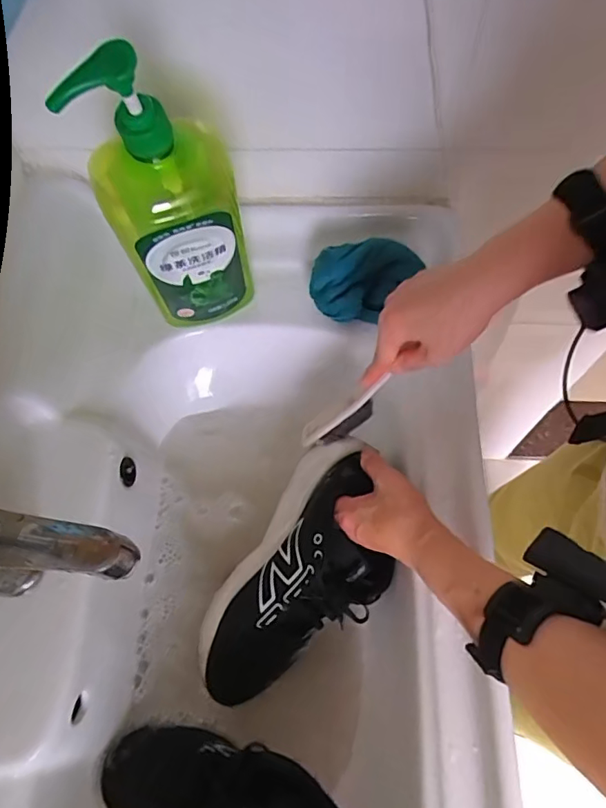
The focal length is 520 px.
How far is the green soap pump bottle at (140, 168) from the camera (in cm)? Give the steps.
Endpoints: (95, 48), (233, 312)
Actual span ≈ 25.8 cm
Span in pixels = √((233 - 95)² + (312 - 48)²) = 298 px
Distance from the camera = focal length · actual span / span in pixels = 520 · 25.8 / 298 = 45.0 cm
